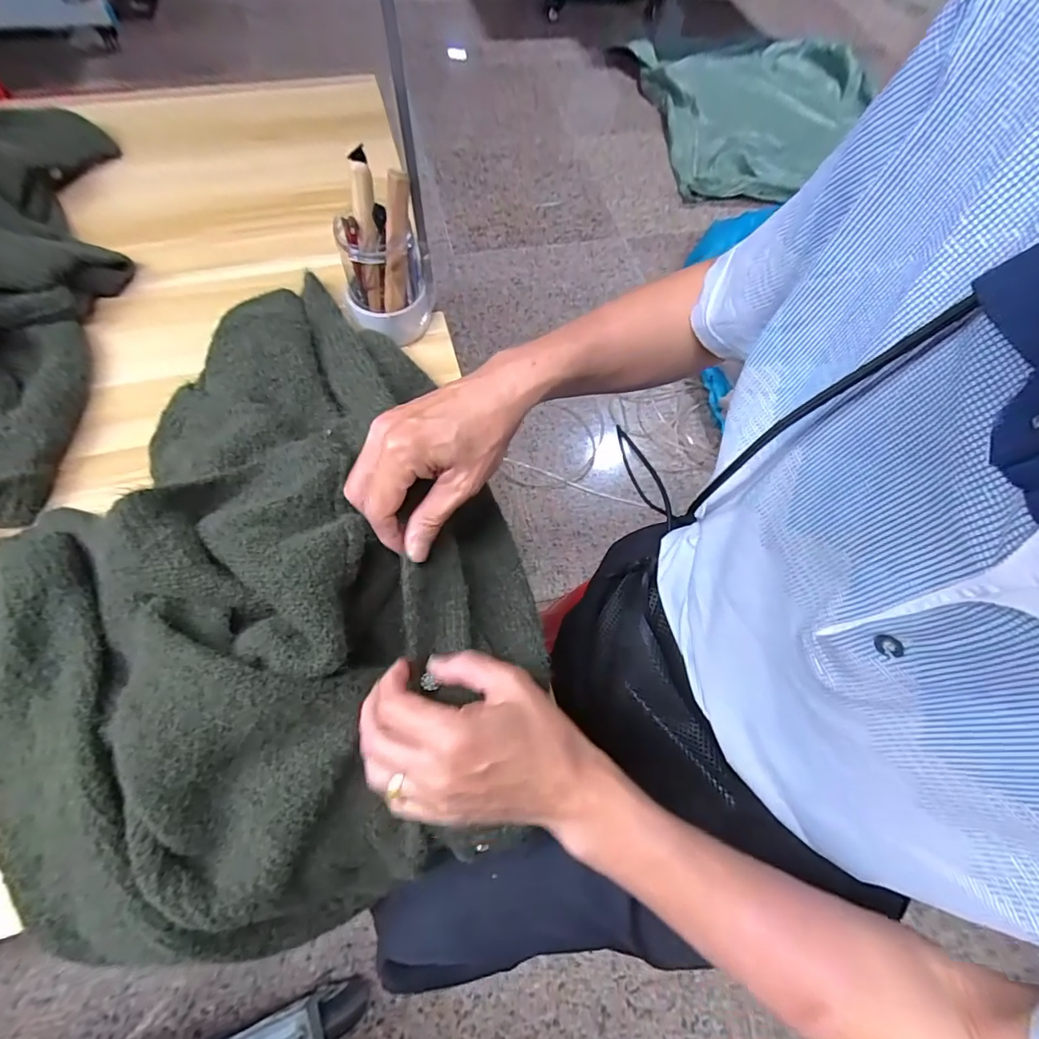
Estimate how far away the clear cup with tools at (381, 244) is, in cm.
48.7
